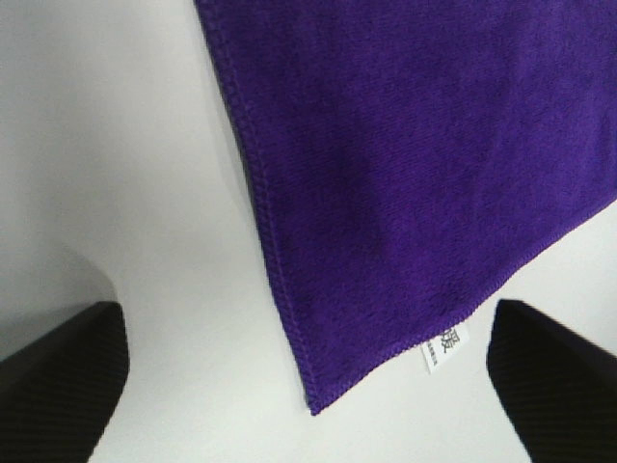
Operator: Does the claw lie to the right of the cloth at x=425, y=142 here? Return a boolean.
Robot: False
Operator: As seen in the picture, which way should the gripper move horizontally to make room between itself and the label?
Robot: Left.
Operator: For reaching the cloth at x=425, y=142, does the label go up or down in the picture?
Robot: Up.
